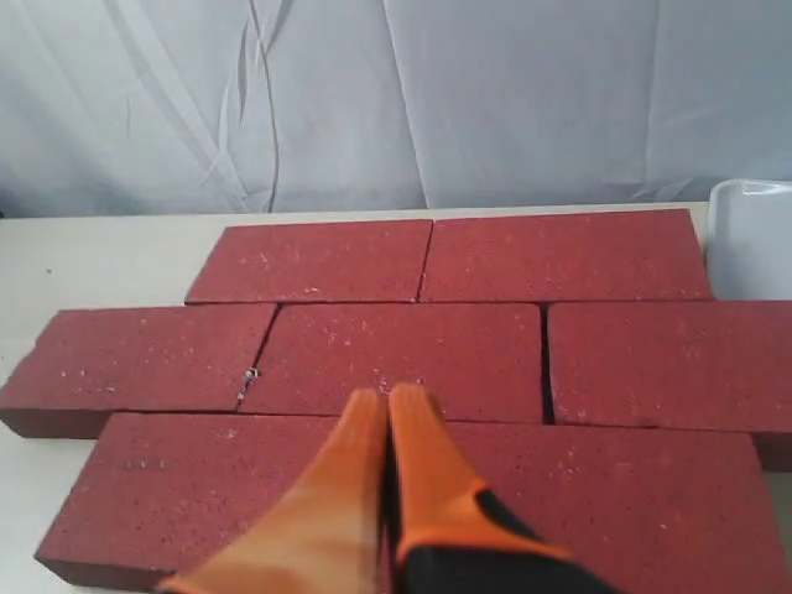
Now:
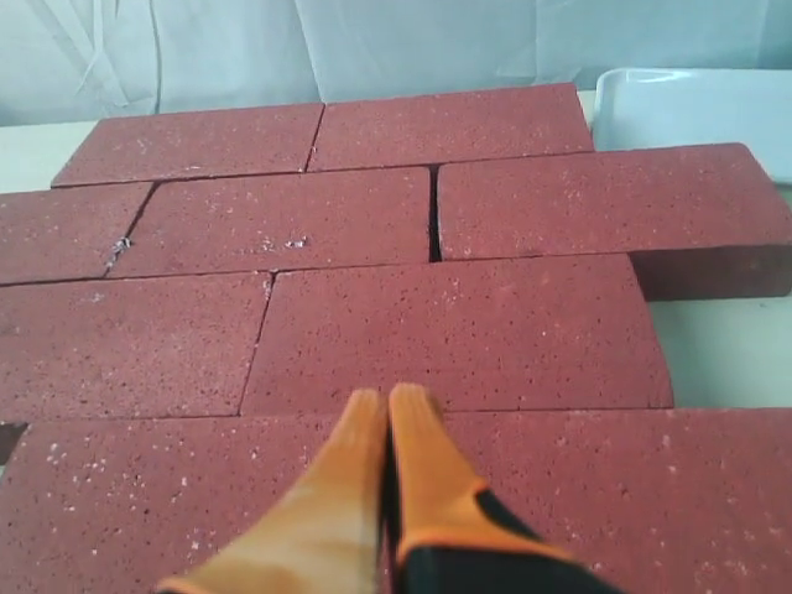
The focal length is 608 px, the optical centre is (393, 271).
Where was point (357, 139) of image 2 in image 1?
[465, 265]
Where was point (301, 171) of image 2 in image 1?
[413, 301]
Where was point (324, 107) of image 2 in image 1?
[433, 224]
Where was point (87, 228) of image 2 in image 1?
[219, 352]
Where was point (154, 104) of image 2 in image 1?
[269, 196]
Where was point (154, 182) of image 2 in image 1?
[277, 304]
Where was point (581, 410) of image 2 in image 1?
out of view
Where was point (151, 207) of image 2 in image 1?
[275, 333]
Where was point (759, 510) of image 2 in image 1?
out of view
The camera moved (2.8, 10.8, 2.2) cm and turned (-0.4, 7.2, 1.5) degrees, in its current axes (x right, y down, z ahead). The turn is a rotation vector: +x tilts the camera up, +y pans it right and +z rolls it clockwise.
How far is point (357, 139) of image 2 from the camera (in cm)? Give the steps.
In image 1: (465, 265)
Lens distortion: small
Without the rotation = (465, 265) rotated by (0.4, -7.2, -1.5) degrees = (388, 260)
Disparity in y = 260 − 139 = 121 px
Pixels from centre = 260 − 271 = -11 px
Depth = (focal length × move down − pixels from centre × move ahead) ÷ disparity = (608 × 10.8 − (-11) × 2.2) ÷ 121 = (6566.4 − (-24.2)) ÷ 121 = 6590.6 ÷ 121 = 54.5 cm
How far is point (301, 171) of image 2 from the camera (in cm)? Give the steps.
In image 1: (413, 301)
Lens distortion: small
Without the rotation = (413, 301) rotated by (0.4, -7.2, -1.5) degrees = (337, 297)
Disparity in y = 297 − 171 = 126 px
Pixels from centre = 297 − 271 = 26 px
Depth = (focal length × move down − pixels from centre × move ahead) ÷ disparity = (608 × 10.8 − 26 × 2.2) ÷ 126 = (6566.4 − 57.2) ÷ 126 = 6509.2 ÷ 126 = 51.7 cm
